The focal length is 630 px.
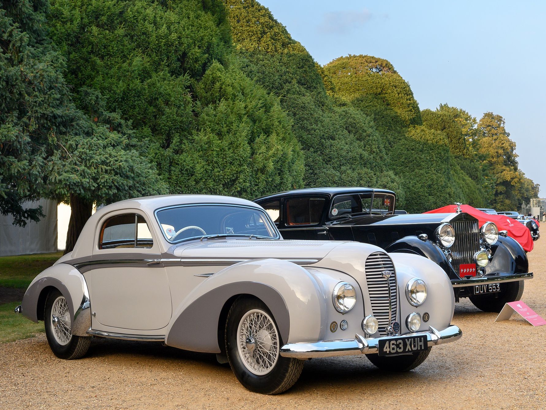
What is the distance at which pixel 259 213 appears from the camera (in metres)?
7.18

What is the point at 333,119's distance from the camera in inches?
1553

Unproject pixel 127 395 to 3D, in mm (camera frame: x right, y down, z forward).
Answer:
(-1232, 1606, 5345)

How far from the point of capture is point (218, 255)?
5.82 meters

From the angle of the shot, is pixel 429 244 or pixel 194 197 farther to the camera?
pixel 429 244

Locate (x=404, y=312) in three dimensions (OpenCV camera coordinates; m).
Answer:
(1.16, 0.95, 5.59)

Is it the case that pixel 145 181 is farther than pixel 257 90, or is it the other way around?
pixel 257 90

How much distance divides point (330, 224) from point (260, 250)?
5.27 metres

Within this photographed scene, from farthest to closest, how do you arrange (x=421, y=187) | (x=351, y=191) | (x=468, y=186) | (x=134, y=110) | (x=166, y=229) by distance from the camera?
(x=468, y=186) → (x=421, y=187) → (x=134, y=110) → (x=351, y=191) → (x=166, y=229)

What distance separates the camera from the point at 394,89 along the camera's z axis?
52843 millimetres

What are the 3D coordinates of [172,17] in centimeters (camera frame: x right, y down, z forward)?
(-294, -546, 1849)

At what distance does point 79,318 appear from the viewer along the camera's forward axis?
6814 mm

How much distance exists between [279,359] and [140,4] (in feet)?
50.1

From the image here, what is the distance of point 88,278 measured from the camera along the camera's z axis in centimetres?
697

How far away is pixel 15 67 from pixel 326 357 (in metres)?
7.16

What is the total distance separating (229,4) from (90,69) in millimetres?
22464

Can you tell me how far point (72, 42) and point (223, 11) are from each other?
6745 mm

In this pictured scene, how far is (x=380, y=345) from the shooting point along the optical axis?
5121mm

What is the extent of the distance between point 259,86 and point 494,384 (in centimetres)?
1828

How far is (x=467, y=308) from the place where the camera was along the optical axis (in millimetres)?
11180

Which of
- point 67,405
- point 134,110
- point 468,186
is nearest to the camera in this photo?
point 67,405

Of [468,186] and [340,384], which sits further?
[468,186]

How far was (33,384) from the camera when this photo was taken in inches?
231
